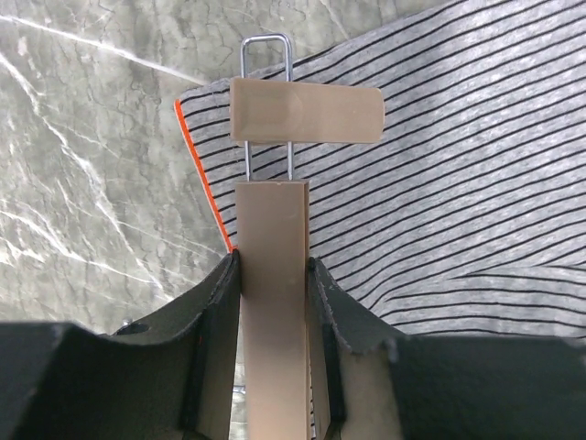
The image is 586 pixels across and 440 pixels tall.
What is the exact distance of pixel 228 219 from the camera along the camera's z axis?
0.588 feet

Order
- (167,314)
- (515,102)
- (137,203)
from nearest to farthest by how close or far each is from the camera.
(167,314)
(515,102)
(137,203)

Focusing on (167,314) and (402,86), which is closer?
(167,314)

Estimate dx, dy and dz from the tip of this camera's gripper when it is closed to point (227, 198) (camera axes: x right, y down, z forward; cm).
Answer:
(-2.6, -2.9, 2.9)

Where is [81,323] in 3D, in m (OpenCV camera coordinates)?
(-0.114, 0.055, 0.193)

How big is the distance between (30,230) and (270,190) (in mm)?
144

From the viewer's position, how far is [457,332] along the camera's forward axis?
0.565 feet

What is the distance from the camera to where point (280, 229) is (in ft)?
0.45

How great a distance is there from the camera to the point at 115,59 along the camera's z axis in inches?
6.95

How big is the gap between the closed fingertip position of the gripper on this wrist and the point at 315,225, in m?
0.03

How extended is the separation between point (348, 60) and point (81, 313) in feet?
0.62

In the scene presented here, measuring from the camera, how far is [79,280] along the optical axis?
0.19 meters

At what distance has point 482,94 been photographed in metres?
0.16

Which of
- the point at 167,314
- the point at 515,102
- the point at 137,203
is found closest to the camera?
the point at 167,314

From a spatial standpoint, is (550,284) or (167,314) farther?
(550,284)

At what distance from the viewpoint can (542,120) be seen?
0.16 meters

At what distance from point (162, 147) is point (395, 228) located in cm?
12.1

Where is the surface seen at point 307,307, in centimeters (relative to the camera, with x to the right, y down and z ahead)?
(0.6, 3.3, 14.0)

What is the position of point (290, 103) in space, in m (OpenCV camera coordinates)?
(0.000, -0.041, 0.124)

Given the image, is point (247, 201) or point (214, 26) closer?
point (247, 201)

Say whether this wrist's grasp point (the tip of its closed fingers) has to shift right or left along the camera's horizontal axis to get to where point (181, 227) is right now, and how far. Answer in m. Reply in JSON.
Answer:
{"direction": "left", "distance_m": 0.050}

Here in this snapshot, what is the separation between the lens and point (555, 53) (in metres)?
0.16

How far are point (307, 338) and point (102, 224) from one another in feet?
0.40

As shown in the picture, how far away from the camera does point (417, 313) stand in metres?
0.17

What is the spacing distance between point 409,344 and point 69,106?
20.6cm

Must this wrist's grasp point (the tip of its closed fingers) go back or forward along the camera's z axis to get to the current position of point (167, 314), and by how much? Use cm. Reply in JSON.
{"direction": "back", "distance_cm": 6.4}

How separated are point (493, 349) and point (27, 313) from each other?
23.4 centimetres
